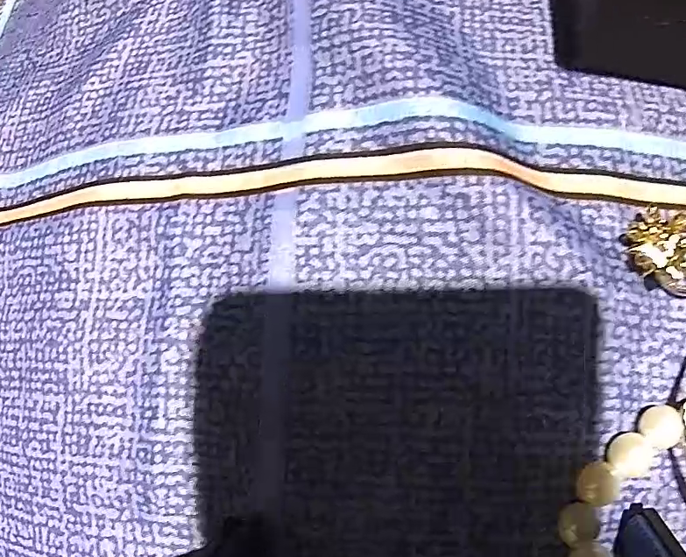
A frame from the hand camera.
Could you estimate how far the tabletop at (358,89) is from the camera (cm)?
Maybe 13.0 cm.

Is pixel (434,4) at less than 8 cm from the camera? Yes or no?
No

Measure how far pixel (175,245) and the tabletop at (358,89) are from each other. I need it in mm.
I'd say 59 mm.

